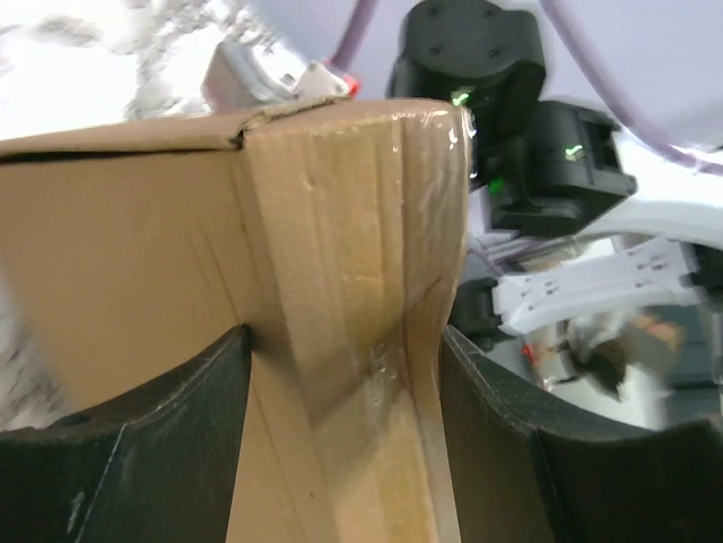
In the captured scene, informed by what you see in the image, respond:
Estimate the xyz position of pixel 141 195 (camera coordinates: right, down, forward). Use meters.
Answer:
(-0.066, -0.024, 0.131)

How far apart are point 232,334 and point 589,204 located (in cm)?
23.3

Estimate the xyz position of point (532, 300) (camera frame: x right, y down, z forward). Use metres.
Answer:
(0.191, 0.027, 0.501)

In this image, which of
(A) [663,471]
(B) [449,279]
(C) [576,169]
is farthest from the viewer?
(C) [576,169]

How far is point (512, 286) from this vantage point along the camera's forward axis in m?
0.523

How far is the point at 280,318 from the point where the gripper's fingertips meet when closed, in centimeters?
3.7

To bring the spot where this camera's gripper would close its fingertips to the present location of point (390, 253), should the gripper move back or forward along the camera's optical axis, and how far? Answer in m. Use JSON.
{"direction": "back", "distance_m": 0.029}

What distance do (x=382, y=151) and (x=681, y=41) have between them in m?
0.569

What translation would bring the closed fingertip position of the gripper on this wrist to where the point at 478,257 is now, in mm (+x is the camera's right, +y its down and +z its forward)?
(235, -58, 741)

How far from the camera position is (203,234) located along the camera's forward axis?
0.402ft

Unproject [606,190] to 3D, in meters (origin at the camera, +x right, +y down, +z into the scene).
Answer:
(0.142, -0.051, 0.259)

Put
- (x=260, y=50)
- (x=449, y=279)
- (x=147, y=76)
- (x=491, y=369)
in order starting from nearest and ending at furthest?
(x=491, y=369)
(x=449, y=279)
(x=260, y=50)
(x=147, y=76)

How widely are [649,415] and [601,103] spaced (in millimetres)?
2060

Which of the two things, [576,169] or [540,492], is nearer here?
[540,492]

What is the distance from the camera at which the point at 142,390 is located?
0.088 meters

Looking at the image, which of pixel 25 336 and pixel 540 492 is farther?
pixel 25 336

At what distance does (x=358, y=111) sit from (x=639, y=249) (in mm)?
418

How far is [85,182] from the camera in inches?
5.77

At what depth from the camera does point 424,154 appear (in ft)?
0.378

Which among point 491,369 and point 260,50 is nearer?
point 491,369

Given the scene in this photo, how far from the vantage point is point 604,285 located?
17.69 inches

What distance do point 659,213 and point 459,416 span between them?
262 mm

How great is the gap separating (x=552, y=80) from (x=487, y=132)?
0.413 metres

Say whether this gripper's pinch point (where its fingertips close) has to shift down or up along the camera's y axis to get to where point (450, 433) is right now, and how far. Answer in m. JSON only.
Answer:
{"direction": "down", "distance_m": 0.025}

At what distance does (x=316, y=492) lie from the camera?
0.139 metres

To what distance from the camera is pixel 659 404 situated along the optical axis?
2.095 metres

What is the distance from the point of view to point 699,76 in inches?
20.55
